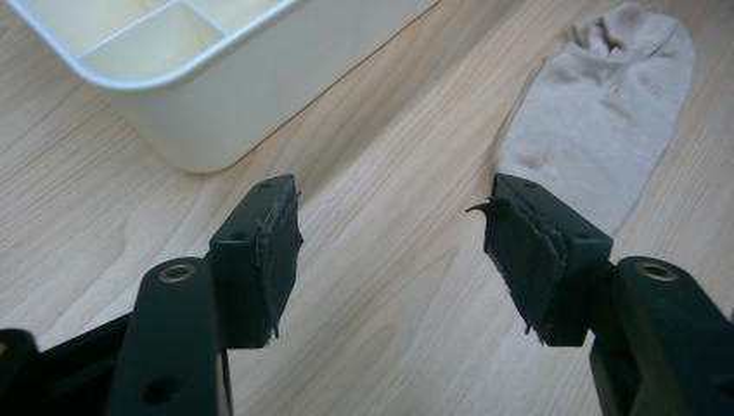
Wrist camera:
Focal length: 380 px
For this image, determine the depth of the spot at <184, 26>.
18.6 centimeters.
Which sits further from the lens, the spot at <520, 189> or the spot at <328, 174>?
The spot at <328, 174>.
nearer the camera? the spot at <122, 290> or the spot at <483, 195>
The spot at <122, 290>.
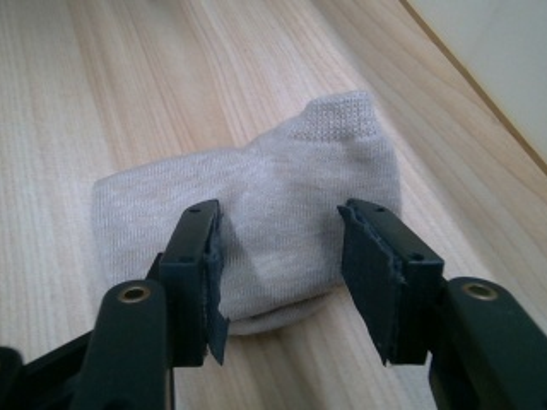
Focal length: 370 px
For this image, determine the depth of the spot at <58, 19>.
17.8 centimeters.
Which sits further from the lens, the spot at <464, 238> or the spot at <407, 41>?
The spot at <407, 41>.
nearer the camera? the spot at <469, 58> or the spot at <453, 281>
The spot at <453, 281>.
